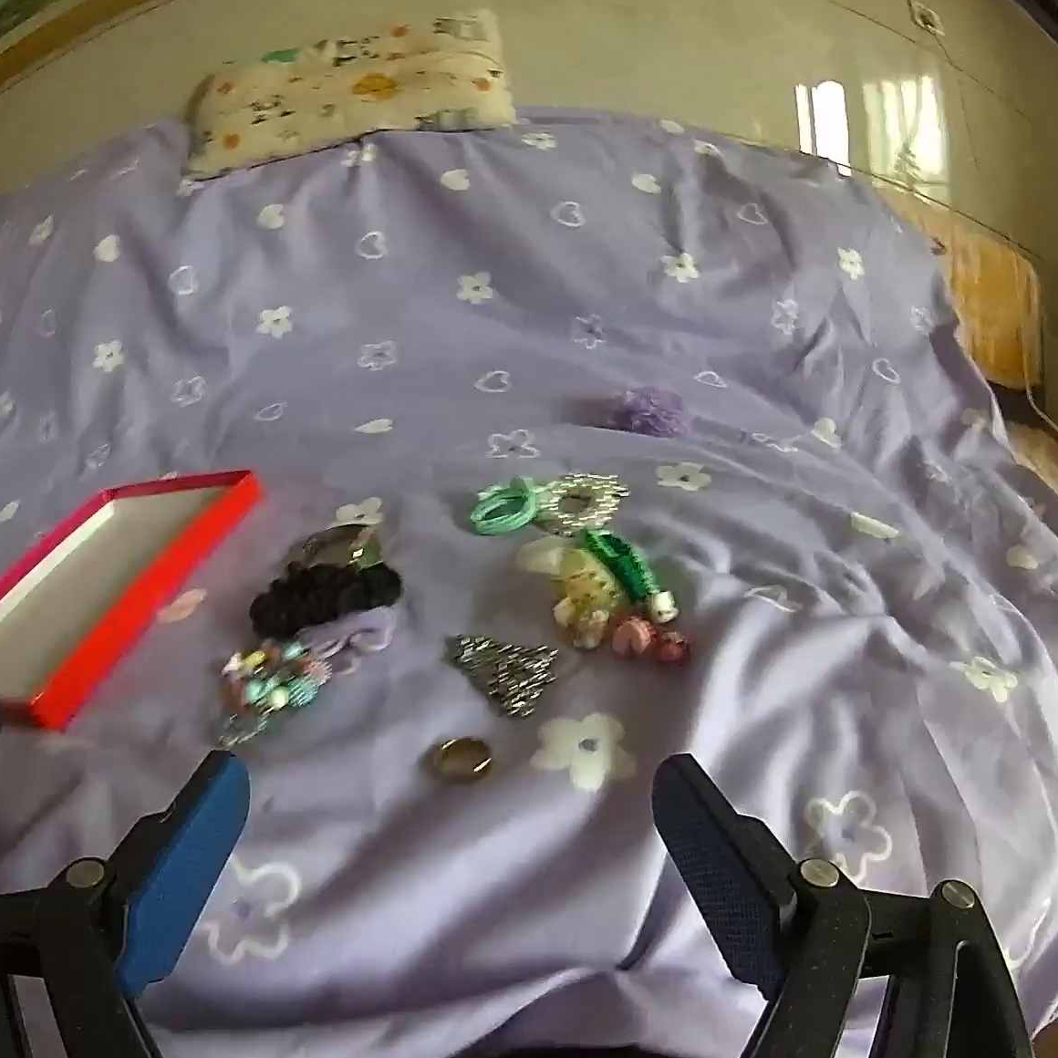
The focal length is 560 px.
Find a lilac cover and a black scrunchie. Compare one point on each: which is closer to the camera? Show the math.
Lilac cover: at (923, 679), depth ≈ 19.6 cm
Black scrunchie: at (309, 596), depth ≈ 29.6 cm
Comparison: 19.6 < 29.6
Closer: lilac cover
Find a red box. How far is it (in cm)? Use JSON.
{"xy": [41, 637], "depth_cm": 35.7}
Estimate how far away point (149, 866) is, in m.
0.070
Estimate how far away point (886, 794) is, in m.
0.169
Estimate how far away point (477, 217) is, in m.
0.552
